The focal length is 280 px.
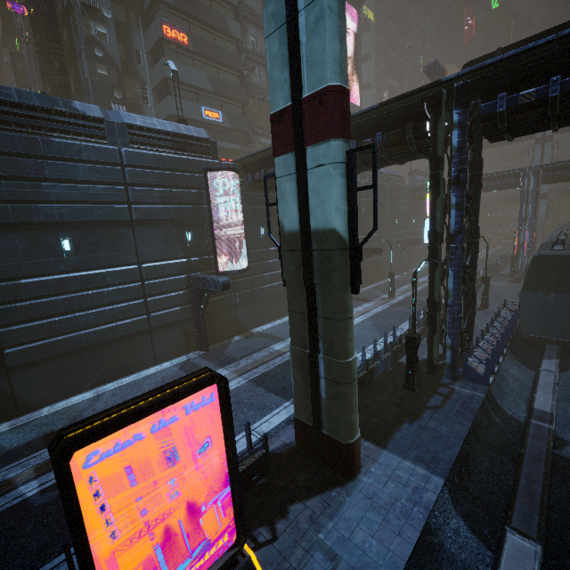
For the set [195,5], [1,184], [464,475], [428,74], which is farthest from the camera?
[428,74]

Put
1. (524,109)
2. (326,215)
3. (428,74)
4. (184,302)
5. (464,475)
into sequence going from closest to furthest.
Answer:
(326,215)
(464,475)
(524,109)
(184,302)
(428,74)

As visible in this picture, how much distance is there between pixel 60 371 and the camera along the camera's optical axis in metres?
13.5

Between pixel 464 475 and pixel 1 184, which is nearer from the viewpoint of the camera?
pixel 464 475

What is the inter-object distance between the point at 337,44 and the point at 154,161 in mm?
12683

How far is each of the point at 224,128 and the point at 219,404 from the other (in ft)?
102

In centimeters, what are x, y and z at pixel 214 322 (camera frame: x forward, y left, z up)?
(1936, 481, -257)

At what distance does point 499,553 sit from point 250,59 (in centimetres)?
4209

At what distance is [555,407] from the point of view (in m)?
11.9

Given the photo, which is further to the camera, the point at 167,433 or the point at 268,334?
the point at 268,334

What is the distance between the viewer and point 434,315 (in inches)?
503

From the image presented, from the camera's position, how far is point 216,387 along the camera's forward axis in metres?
5.25

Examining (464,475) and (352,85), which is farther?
(352,85)

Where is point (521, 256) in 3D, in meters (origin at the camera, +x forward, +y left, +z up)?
(33.59, -27.87, 3.41)

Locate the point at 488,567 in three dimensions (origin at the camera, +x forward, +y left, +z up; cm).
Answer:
(675, -482, -669)

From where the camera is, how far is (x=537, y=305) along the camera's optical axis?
16.1m

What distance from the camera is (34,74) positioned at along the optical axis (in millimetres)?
33812

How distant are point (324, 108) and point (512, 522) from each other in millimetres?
10981

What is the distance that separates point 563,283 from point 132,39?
3734 cm

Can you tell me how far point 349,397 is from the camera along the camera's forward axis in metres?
7.75

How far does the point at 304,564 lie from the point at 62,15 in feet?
120

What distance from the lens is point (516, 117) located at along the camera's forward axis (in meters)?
9.90

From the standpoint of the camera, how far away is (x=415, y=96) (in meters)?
11.6
